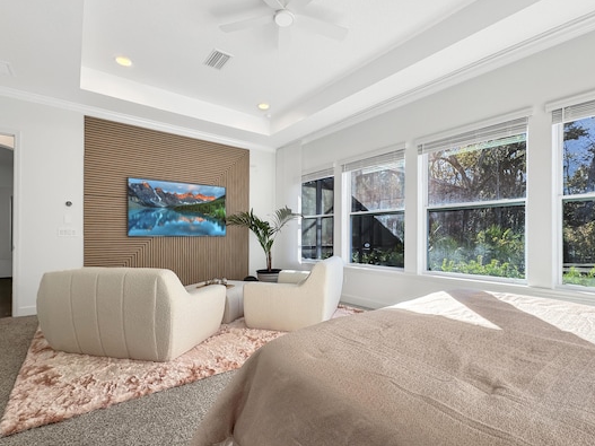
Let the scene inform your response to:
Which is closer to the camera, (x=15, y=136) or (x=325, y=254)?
(x=15, y=136)

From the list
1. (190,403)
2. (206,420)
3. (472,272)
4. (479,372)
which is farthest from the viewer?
(472,272)

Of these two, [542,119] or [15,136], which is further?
[15,136]

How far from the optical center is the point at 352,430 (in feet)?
2.13

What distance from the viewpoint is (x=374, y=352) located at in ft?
3.15

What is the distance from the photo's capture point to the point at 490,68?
10.1ft

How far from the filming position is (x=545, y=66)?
2765mm

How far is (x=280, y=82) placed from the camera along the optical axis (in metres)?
3.91

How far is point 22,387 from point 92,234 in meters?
2.59

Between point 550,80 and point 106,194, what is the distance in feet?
16.8

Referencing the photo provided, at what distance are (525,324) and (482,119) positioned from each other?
261 cm

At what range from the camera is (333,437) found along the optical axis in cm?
67

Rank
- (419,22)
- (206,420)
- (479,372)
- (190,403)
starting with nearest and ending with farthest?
(479,372)
(206,420)
(190,403)
(419,22)

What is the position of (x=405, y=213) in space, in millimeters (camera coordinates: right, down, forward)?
(1364, -105, 3918)

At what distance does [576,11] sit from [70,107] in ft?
17.2

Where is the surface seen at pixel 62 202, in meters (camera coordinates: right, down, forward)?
(-2.98, -0.25, 3.96)

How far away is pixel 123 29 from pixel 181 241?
2.84 meters

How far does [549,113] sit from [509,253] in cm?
130

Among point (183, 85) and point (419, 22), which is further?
point (183, 85)

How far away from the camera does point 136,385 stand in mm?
1997

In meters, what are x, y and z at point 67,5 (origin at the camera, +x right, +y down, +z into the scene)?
(-1.68, -1.58, 2.31)

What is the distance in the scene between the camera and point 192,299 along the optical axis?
8.16 feet

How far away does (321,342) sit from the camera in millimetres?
1044
